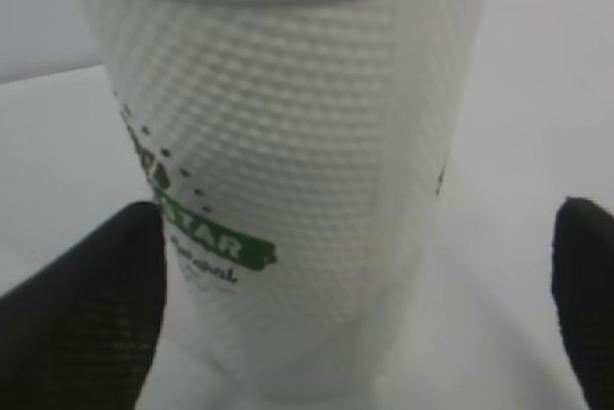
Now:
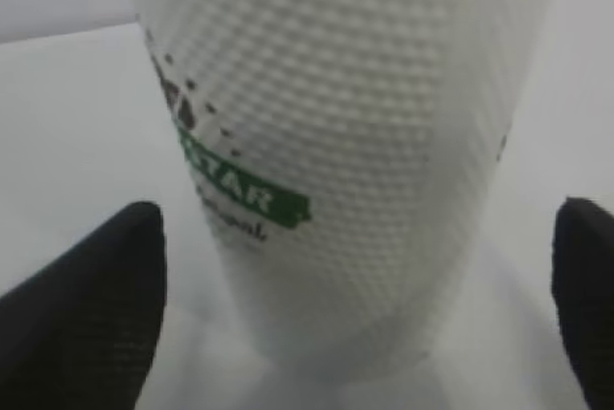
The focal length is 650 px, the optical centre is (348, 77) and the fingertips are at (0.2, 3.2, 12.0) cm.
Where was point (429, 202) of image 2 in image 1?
[379, 238]
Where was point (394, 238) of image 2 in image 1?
[350, 271]
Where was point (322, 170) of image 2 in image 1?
[285, 218]
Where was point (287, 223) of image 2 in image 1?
[255, 266]
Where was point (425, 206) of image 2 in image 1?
[376, 241]
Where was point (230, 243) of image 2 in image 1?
[204, 287]
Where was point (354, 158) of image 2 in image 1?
[311, 207]
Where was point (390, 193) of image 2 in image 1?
[344, 233]
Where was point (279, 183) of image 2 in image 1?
[247, 233]
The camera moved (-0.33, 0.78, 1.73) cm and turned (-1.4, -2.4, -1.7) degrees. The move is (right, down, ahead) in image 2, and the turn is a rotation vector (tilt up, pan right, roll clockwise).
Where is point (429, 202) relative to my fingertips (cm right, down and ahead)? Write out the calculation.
Same point in image 1: (379, 238)
Lens distortion: small
Corrected for the turn = (379, 238) rotated by (1.4, 2.4, 1.7) degrees = (402, 223)
Disparity in x = 402 - 429 = -27 px
Pixels from centre = 402 - 348 = 54 px
Depth = (focal length * move right - pixels from centre * move ahead) / disparity = (650 * (-0.33) - 54 * 1.73) / (-27) = (-214.5 - 93.42) / (-27) = -307.92 / (-27) = 11.4 cm
Right of the camera = (x - centre x) * depth / focal length = (429 - 348) * 11.4 / 650 = 1.4 cm
Down from the camera = (y - centre y) * depth / focal length = (202 - 77) * 11.4 / 650 = 2.2 cm
From the fingertips = (right, down, depth) - fingertips = (1.4, 2.2, 11.4) - (0.2, 3.2, 12.0) = (1.2, -1.0, -0.6) cm
Is that point where the fingertips would close? maybe
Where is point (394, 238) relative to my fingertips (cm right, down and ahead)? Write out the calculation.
Same point in image 1: (350, 271)
Lens distortion: small
Corrected for the turn = (350, 271) rotated by (1.4, 2.4, 1.7) degrees = (372, 254)
Disparity in x = 372 - 394 = -22 px
Pixels from centre = 372 - 348 = 24 px
Depth = (focal length * move right - pixels from centre * move ahead) / disparity = (650 * (-0.33) - 24 * 1.73) / (-22) = (-214.5 - 41.52) / (-22) = -256.02 / (-22) = 11.6 cm
Right of the camera = (x - centre x) * depth / focal length = (394 - 348) * 11.6 / 650 = 0.8 cm
Down from the camera = (y - centre y) * depth / focal length = (238 - 77) * 11.6 / 650 = 2.9 cm
From the fingertips = (right, down, depth) - fingertips = (0.8, 2.9, 11.6) - (0.2, 3.2, 12.0) = (0.6, -0.3, -0.4) cm
Is that point where the fingertips would close? yes
